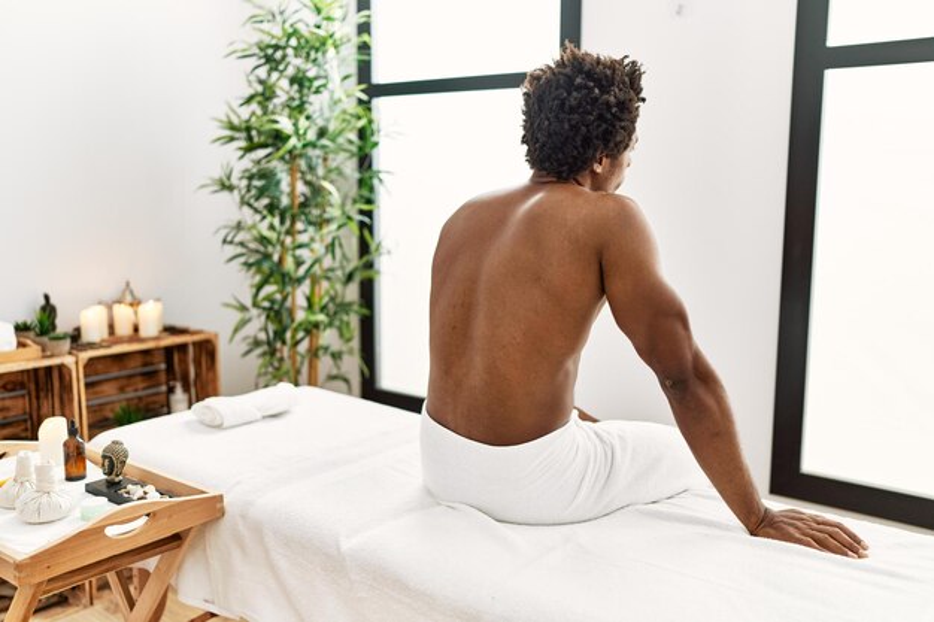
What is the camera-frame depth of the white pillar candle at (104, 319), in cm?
266.0
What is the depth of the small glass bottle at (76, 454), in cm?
170.1
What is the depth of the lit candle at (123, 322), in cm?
273.4
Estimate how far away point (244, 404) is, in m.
2.119
